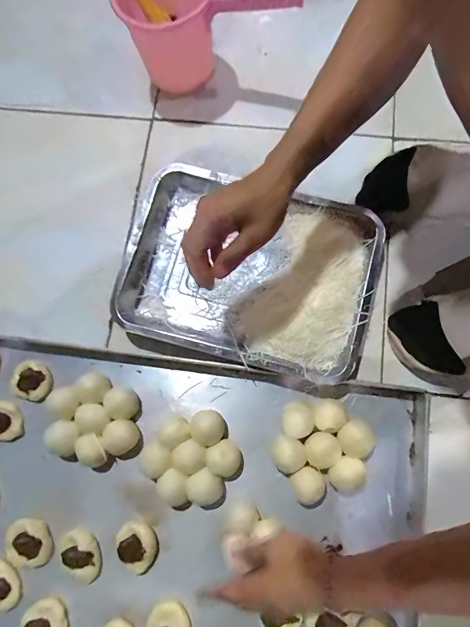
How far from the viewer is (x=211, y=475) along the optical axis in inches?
17.11

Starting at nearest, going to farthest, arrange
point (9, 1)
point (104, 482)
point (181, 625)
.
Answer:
1. point (181, 625)
2. point (104, 482)
3. point (9, 1)

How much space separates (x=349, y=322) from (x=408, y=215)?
0.183m

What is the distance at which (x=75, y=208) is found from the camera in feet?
2.409

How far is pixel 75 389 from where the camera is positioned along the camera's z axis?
0.473 meters

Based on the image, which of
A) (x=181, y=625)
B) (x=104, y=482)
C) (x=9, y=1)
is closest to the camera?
(x=181, y=625)

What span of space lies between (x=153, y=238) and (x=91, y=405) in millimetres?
253

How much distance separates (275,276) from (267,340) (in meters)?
0.104

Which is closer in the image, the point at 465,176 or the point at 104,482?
the point at 465,176

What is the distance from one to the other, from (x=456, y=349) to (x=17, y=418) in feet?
1.985

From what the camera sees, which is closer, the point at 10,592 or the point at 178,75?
the point at 10,592

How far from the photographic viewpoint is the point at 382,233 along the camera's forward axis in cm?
46.5

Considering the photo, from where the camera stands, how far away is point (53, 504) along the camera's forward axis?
0.483 meters

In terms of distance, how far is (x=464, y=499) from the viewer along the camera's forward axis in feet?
1.604

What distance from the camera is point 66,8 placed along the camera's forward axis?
0.662 meters

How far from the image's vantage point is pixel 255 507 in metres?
0.445

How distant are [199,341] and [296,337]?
13.1cm

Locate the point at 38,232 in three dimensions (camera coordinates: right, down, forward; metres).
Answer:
(-0.406, -0.167, 0.732)

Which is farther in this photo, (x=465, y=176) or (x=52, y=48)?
(x=52, y=48)

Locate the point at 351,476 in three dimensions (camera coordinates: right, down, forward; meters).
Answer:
(0.150, 0.209, 0.417)

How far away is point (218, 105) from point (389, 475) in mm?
665

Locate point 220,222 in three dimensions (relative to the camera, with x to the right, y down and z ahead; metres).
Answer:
(-0.013, -0.087, 0.331)

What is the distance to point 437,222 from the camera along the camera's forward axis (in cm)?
46.9
